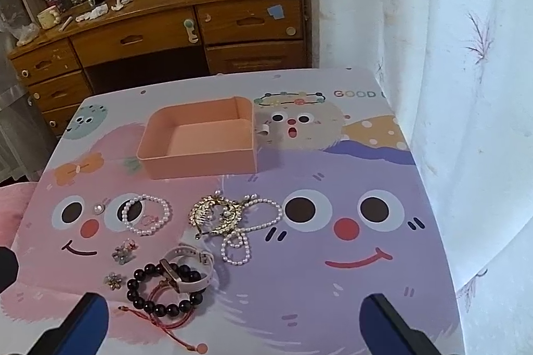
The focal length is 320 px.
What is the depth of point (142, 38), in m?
0.96
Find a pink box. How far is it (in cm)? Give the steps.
Location: (208, 136)
Edges: (140, 141), (254, 134)
Apparent size = √((254 − 140)² + (141 − 134)²) = 114 px
Actual size ≈ 18.4 cm
Depth = focal length × actual size ÷ apparent size = 320 × 18.4 ÷ 114 = 51.6 cm
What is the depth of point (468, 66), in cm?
23.0
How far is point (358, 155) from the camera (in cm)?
45.5
